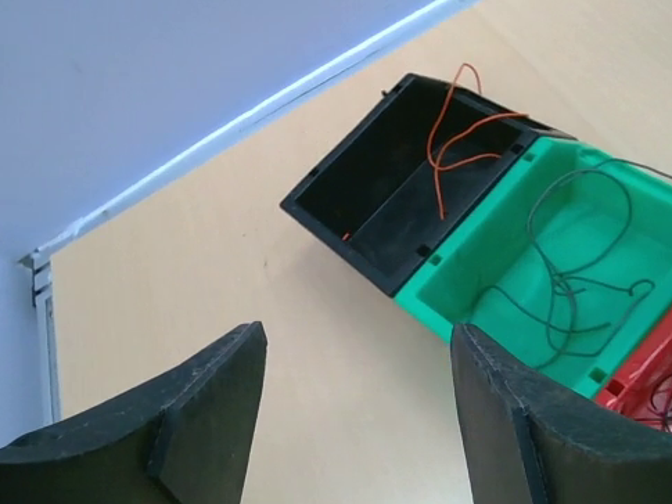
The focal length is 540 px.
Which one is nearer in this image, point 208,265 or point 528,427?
point 528,427

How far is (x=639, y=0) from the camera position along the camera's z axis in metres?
0.456

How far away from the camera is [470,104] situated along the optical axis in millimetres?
412

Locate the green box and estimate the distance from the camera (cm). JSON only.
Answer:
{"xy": [651, 198], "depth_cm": 32.3}

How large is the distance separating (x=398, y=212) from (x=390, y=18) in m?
0.242

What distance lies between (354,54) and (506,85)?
0.174 metres

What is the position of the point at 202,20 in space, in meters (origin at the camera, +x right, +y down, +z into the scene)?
(-0.119, -0.208, 0.504)

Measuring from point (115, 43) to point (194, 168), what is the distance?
5.35 inches

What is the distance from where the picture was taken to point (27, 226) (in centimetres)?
60.6

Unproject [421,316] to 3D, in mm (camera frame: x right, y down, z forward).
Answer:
(49, 37, 305)

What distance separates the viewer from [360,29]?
56.3 cm

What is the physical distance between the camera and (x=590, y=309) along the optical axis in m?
0.342

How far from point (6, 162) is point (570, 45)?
20.99 inches

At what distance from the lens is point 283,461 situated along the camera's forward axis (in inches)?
14.97

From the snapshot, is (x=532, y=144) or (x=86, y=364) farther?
(x=86, y=364)

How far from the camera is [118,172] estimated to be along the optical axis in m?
0.595

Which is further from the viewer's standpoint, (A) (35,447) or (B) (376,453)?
(B) (376,453)

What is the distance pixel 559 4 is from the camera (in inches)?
19.29
